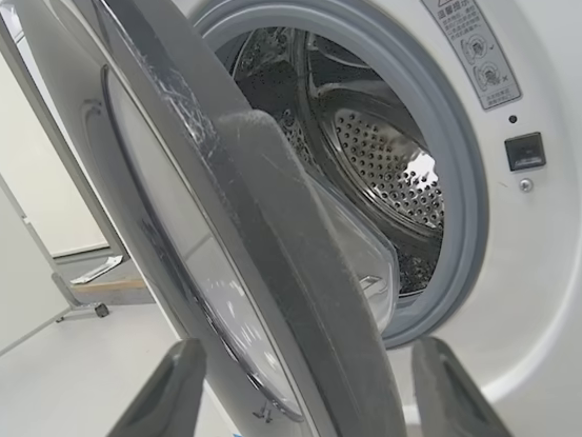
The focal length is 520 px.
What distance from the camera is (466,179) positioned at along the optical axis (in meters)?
0.367

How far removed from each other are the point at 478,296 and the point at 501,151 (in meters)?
0.125

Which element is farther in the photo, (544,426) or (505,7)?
(544,426)

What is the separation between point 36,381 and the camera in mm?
1688

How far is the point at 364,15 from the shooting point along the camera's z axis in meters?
0.364

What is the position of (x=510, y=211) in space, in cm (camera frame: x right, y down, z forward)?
(15.6, -0.5, 36.1)

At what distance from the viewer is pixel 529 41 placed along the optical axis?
300 mm

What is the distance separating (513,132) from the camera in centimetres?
33.8

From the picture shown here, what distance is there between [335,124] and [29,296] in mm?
1670

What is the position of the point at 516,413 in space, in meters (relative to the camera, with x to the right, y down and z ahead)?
(0.189, 0.163, 0.410)

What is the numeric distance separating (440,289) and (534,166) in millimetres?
131

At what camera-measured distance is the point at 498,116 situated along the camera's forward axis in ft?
1.114

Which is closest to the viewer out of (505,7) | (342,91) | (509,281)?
(505,7)

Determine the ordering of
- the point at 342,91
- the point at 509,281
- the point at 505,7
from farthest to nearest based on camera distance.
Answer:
the point at 342,91, the point at 509,281, the point at 505,7

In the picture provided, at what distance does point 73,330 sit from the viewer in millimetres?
2076

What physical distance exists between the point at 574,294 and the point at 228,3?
1.108ft

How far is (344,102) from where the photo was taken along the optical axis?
793 mm

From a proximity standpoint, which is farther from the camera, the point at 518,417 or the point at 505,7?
the point at 518,417

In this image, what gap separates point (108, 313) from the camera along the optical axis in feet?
6.897

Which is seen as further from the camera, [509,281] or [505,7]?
[509,281]

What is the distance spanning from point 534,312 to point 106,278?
191.4cm

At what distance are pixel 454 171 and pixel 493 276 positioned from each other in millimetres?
92

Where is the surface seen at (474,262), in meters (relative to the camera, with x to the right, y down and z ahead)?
(0.143, 0.034, 0.396)
